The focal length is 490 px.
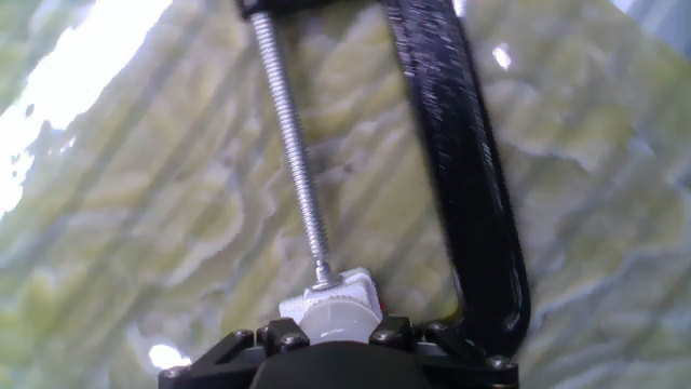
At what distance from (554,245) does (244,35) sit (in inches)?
9.57

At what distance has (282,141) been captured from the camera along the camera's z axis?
0.32 m

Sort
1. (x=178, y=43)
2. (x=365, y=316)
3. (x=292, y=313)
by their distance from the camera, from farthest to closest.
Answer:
1. (x=178, y=43)
2. (x=292, y=313)
3. (x=365, y=316)

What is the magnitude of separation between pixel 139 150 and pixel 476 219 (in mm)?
224

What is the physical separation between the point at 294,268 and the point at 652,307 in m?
0.23

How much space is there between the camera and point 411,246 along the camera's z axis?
321 mm

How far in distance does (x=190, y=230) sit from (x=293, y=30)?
14.8 centimetres

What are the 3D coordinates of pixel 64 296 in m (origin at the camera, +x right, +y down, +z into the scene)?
(-0.192, 0.072, 0.330)

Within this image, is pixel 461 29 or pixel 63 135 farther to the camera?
pixel 63 135

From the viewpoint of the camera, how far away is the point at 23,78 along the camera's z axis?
0.33 metres

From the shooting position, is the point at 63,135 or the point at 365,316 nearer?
the point at 365,316

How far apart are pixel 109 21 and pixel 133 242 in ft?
0.48

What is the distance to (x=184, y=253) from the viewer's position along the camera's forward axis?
1.069ft

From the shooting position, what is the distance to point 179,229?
1.067 ft

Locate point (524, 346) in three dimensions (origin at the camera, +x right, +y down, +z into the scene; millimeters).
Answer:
(114, 102, 320)

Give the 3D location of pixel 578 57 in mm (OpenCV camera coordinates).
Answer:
(146, -84, 311)

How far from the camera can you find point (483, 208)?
1.000 ft

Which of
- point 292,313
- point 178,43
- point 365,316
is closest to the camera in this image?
point 365,316

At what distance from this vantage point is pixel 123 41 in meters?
0.32

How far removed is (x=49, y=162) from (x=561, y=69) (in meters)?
0.34

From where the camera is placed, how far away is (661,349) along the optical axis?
0.32m

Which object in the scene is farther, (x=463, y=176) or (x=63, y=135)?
(x=63, y=135)

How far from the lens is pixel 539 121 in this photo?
1.029ft
